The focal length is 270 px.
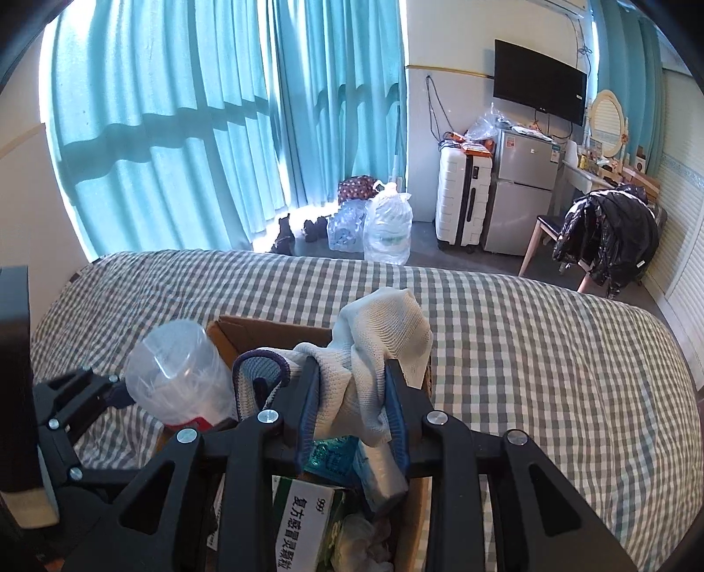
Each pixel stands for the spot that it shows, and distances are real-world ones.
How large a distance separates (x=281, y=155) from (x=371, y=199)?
938 mm

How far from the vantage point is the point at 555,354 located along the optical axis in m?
0.266

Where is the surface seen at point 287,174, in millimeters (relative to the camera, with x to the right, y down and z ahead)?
(-499, -940, 1928)

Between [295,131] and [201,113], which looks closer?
[201,113]

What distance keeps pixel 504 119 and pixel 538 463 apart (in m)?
1.823

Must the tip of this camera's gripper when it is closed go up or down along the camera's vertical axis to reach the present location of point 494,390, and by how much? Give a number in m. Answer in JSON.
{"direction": "down", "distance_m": 0.063}

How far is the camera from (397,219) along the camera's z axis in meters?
1.342

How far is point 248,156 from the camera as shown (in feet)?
4.612

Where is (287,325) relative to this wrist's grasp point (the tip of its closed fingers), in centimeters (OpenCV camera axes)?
(-5.1, -1.3, 7.8)

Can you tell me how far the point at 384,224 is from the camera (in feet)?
4.420

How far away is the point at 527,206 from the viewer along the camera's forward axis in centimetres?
134.0

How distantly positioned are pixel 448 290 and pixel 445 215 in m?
1.334

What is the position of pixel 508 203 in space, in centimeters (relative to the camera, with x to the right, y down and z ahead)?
(93.6, -55.4, 136.2)

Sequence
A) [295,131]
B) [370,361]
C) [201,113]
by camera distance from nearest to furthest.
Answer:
[370,361] < [201,113] < [295,131]

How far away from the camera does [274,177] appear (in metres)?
1.828

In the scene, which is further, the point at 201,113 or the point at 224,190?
the point at 224,190

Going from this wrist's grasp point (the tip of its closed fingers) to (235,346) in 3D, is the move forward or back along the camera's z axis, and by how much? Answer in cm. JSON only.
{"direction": "forward", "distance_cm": 11.4}

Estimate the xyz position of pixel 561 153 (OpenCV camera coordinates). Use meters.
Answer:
(1.452, -0.984, 1.263)

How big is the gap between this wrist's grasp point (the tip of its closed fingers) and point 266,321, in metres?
0.109

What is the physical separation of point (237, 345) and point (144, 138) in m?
1.050

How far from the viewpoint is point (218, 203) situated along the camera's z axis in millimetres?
1212

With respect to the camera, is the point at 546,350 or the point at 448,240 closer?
the point at 546,350

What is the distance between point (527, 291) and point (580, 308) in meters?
0.112

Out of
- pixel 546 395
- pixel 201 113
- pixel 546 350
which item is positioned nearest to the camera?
pixel 546 395

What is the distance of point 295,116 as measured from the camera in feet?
5.377

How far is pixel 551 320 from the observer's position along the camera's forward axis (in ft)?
0.992

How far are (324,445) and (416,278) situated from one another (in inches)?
9.54
